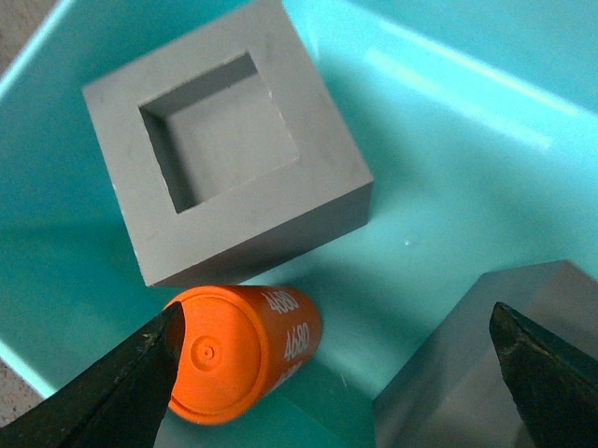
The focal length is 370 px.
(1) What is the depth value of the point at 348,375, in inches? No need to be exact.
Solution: Roughly 8 in from the viewpoint.
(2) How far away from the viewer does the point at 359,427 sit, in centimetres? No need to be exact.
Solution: 19 cm or so.
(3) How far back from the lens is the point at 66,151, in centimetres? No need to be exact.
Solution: 17 cm from the camera.
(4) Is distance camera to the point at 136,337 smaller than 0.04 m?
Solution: no
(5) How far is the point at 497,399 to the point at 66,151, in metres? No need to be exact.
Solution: approx 0.20 m
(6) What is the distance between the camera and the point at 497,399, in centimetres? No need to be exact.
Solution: About 11 cm from the camera.
